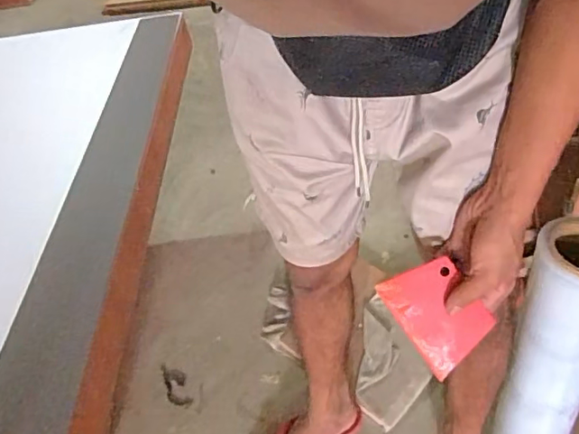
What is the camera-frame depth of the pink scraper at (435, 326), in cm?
53.4
